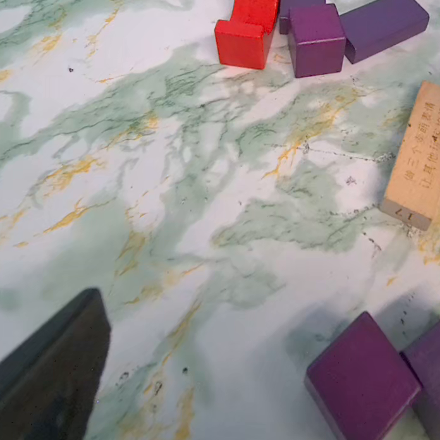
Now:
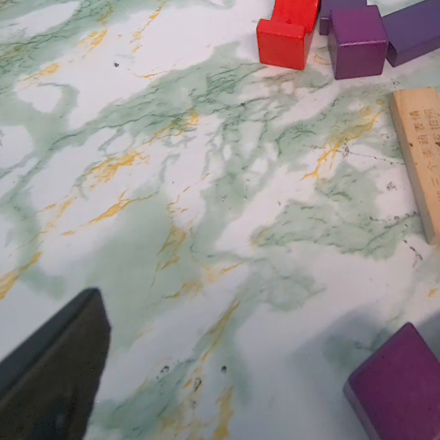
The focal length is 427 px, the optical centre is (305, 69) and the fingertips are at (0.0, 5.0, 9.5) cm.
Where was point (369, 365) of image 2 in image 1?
[327, 355]
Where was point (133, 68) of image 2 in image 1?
[88, 73]
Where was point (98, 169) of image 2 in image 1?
[52, 178]
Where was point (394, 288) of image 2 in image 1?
[354, 280]
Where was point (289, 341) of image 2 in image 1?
[250, 338]
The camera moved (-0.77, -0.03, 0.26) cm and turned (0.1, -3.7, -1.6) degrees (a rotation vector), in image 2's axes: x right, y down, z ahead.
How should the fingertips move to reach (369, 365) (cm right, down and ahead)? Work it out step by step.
Match in image 1: (327, 355)
Lens distortion: small
Corrected for the turn = (327, 355) rotated by (-0.1, 3.7, 1.6) degrees = (347, 358)
Disparity in x = 347 − 369 = -22 px
Pixels from centre = 347 − 305 = 42 px
Depth = (focal length × move right − pixels from centre × move ahead) ÷ disparity = (427 × (-0.77) − 42 × 0.26) ÷ (-22) = (-328.79 − 10.92) ÷ (-22) = -339.71 ÷ (-22) = 15.4 cm
Right of the camera ≈ 2.3 cm
Down from the camera ≈ 10.0 cm
Offset = (right, down, depth) − fingertips = (2.3, 10.0, 15.4) − (0.0, 5.0, 9.5) = (2.3, 5.0, 5.9) cm
Would the fingertips close on that exact spot? no
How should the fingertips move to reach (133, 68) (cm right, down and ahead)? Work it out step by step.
Match in image 1: (88, 73)
Lens distortion: small
Corrected for the turn = (88, 73) rotated by (-0.1, 3.7, 1.6) degrees = (122, 68)
Disparity in x = 122 − 133 = -11 px
Pixels from centre = 122 − 305 = -183 px
Depth = (focal length × move right − pixels from centre × move ahead) ÷ disparity = (427 × (-0.77) − (-183) × 0.26) ÷ (-11) = (-328.79 − (-47.58)) ÷ (-11) = -281.21 ÷ (-11) = 25.6 cm
Right of the camera = (x − centre x) × depth ÷ focal length = (133 − 305) × 25.6 ÷ 427 = -10.3 cm
Down from the camera = (y − centre y) × depth ÷ focal length = (68 − 69) × 25.6 ÷ 427 = -0.1 cm
Offset = (right, down, depth) − fingertips = (-10.3, -0.1, 25.6) − (0.0, 5.0, 9.5) = (-10.3, -5.1, 16.1) cm
Would the fingertips close on that exact spot? no
